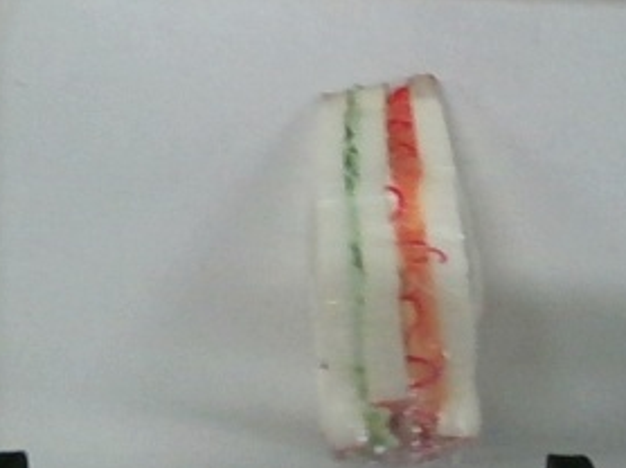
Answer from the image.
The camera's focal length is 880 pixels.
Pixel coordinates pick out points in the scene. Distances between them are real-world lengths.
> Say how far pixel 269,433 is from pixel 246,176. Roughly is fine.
11 centimeters
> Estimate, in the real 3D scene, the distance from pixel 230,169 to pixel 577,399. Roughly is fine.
17 centimeters
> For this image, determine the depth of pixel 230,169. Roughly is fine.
35 centimeters
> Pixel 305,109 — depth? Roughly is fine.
34 centimeters
